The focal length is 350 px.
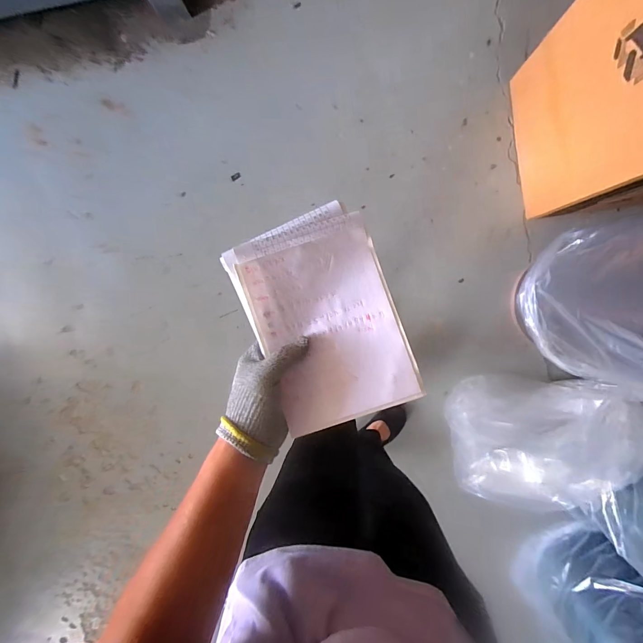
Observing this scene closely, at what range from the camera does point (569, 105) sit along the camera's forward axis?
31.59 inches

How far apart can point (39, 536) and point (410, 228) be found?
1485 mm

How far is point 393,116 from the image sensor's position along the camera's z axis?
104.0 centimetres

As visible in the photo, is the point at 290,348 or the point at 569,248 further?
the point at 569,248

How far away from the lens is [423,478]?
109.7 cm

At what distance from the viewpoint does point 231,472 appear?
0.325 m

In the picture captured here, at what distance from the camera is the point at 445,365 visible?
3.685 feet

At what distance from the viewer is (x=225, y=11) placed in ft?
3.376

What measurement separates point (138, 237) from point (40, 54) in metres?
0.558

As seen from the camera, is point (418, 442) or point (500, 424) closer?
point (500, 424)

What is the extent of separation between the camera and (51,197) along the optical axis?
0.817 metres

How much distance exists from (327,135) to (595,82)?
643 mm

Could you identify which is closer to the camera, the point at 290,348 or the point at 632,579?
the point at 290,348

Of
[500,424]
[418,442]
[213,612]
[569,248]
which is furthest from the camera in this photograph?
[418,442]

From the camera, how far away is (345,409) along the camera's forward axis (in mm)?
356

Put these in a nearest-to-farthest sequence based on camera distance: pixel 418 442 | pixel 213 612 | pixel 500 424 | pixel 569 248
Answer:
pixel 213 612 < pixel 569 248 < pixel 500 424 < pixel 418 442

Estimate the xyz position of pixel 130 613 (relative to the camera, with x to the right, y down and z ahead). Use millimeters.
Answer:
(-155, 238, 288)

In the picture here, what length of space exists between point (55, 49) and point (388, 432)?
146.8 centimetres

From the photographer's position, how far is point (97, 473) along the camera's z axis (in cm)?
107.5

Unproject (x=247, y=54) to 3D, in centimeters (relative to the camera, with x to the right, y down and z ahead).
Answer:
(-22.0, -79.3, 105.1)

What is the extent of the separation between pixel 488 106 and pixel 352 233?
94.5cm

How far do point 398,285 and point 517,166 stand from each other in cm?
47.1

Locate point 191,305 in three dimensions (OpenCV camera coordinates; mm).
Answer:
(-443, -55, 1209)
